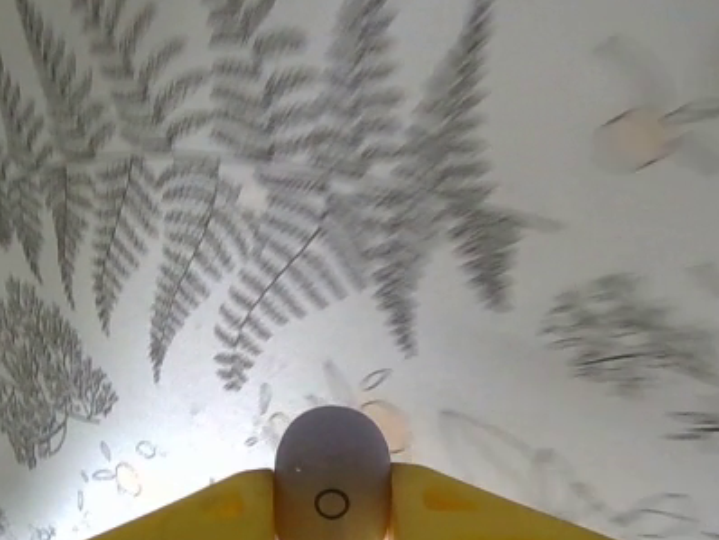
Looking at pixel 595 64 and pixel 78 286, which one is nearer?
pixel 595 64

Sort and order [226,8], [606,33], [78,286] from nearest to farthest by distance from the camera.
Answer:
[606,33] → [226,8] → [78,286]

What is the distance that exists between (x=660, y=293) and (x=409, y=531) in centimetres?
5.1

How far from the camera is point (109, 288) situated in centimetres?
16.2

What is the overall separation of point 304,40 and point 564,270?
57 mm

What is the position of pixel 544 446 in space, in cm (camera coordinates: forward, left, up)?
(11.6, -3.0, -2.8)

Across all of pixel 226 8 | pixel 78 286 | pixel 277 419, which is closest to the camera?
pixel 226 8

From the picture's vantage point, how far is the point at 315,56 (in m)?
0.118

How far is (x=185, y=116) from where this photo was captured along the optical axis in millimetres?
137

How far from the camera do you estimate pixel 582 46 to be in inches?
3.81

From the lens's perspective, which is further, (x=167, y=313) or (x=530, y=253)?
(x=167, y=313)

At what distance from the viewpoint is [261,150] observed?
0.129 m

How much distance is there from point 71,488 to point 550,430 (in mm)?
140

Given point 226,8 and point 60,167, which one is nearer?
point 226,8

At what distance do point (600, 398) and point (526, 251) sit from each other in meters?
0.025

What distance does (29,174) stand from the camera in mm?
167

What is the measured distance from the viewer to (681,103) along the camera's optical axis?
93 millimetres

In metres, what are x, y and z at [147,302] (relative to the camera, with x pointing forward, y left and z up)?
(0.157, 0.048, -0.007)

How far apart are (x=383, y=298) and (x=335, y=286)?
0.033 ft

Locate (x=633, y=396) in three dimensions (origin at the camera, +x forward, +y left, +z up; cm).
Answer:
(10.7, -4.0, -1.9)

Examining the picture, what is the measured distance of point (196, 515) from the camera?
7.8 centimetres

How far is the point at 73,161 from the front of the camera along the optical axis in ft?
0.517

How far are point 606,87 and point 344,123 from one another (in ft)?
0.140
